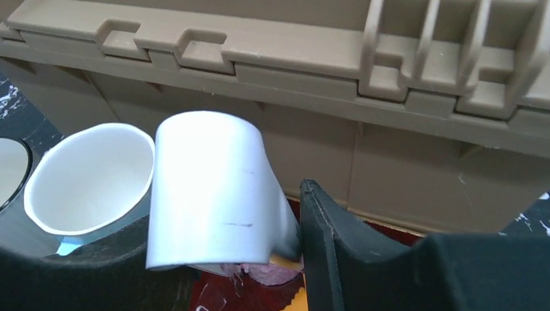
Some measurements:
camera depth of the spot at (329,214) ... 0.100 metres
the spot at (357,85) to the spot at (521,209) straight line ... 0.141 metres
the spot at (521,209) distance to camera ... 0.207 metres
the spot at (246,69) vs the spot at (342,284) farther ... The spot at (246,69)
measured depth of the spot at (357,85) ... 0.148 metres
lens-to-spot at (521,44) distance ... 0.124 metres
